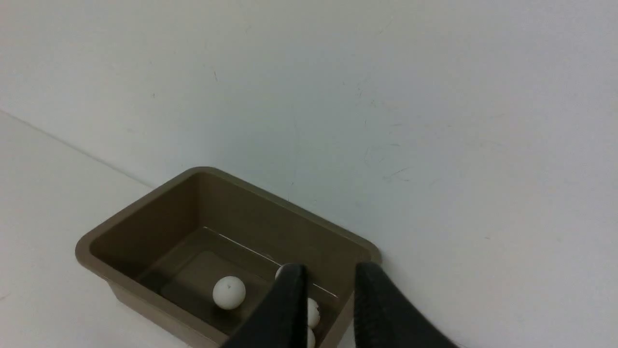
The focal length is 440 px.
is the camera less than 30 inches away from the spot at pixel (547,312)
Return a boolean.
true
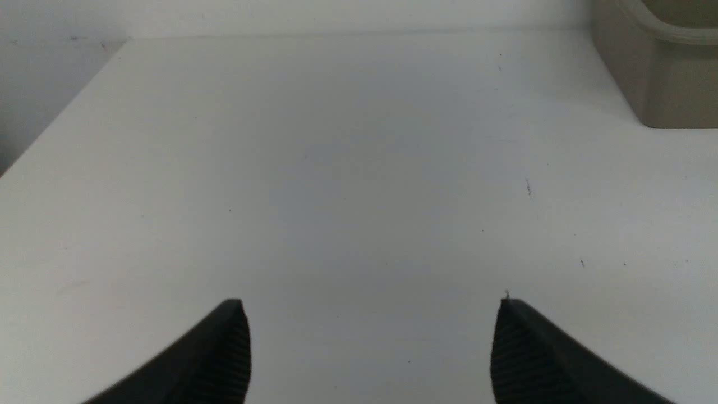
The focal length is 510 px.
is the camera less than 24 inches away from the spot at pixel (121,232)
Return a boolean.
true
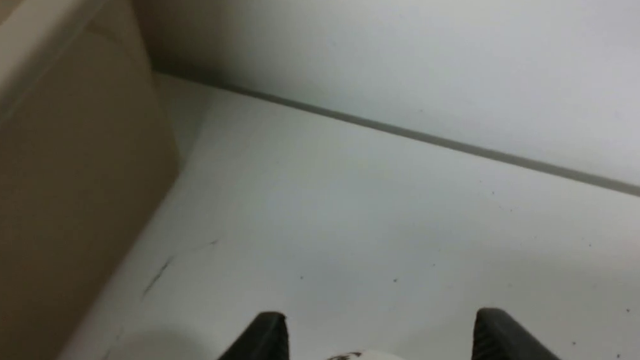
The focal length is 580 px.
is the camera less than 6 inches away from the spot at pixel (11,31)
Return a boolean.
true
